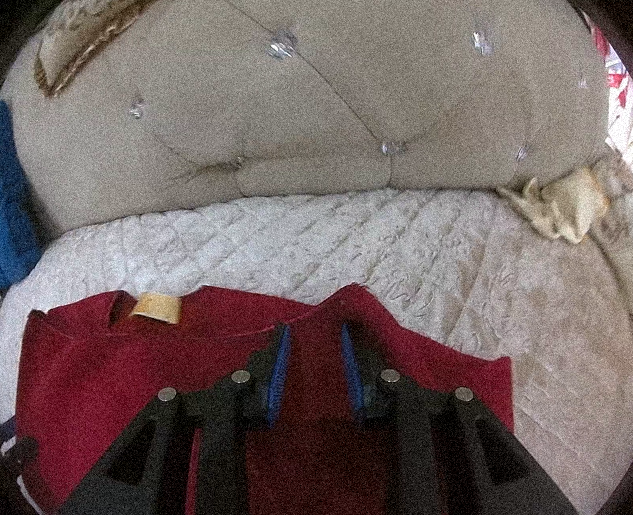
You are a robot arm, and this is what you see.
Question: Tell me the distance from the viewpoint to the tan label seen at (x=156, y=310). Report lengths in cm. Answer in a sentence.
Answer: It's 14.1 cm away.

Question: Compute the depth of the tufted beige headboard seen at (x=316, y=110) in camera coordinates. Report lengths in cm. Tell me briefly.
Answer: 16.9 cm or so.

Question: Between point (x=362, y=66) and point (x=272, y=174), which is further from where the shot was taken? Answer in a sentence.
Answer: Point (x=272, y=174), it's more distant.

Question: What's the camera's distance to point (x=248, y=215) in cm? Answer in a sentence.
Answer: That's 22.0 cm.

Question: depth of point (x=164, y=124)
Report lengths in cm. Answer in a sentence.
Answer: It's 17.7 cm away.

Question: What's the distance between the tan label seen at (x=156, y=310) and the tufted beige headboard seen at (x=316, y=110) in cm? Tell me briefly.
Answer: roughly 19.0 cm

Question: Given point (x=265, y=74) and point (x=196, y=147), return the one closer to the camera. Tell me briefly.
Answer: Looks like point (x=265, y=74).

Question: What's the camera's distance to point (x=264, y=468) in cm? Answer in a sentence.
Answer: I'd say 7.7 cm.

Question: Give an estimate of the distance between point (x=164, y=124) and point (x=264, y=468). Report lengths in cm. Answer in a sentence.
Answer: The distance is about 27.2 cm.

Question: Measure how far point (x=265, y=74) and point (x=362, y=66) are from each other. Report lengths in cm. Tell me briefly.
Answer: Straight line: 7.4 cm.

